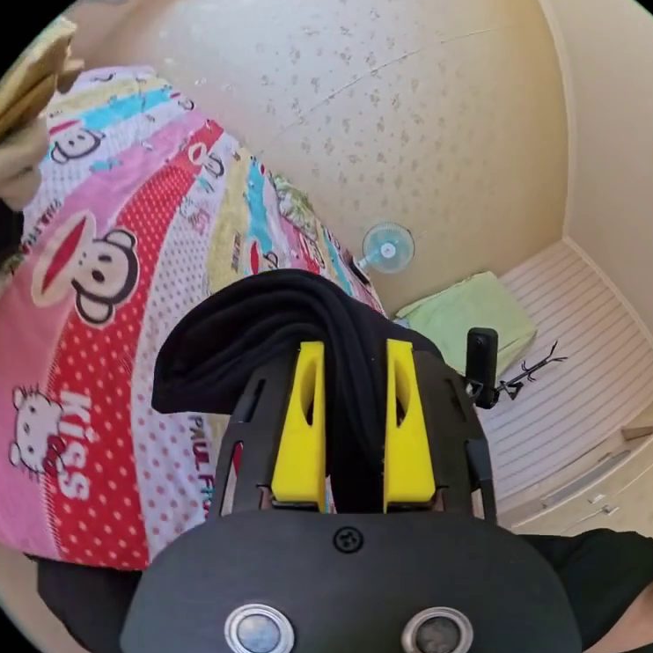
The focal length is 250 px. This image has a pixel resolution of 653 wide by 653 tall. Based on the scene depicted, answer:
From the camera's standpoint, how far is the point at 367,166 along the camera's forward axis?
1.355m

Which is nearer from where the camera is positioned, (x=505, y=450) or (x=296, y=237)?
(x=296, y=237)

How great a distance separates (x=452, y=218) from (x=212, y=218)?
72.26 inches

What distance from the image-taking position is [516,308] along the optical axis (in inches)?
75.55

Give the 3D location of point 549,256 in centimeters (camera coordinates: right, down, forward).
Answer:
(254.8, -89.3, 208.3)

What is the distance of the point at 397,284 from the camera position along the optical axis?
2209 mm

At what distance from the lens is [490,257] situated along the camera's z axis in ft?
6.987

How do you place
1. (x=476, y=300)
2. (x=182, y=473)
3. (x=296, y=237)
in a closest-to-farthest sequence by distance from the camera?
(x=182, y=473) → (x=296, y=237) → (x=476, y=300)

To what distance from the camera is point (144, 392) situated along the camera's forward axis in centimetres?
24.6

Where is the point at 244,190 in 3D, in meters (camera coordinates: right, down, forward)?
(-0.321, -0.513, 0.849)

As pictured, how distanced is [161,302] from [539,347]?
2.815m

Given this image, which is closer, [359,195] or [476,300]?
[359,195]

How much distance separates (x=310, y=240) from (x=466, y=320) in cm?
171.2

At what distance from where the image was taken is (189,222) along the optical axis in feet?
1.612

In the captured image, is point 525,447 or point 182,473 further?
point 525,447

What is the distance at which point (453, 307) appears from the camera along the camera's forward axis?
2.218m

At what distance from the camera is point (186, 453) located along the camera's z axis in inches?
9.59

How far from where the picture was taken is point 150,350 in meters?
0.284

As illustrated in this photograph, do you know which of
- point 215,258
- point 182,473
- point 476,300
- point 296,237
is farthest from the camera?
point 476,300

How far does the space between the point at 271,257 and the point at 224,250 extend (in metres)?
0.209

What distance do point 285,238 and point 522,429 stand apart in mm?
2491

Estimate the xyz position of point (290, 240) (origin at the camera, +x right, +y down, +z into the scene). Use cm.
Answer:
(-14.9, -34.8, 98.2)

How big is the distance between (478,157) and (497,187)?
0.369m
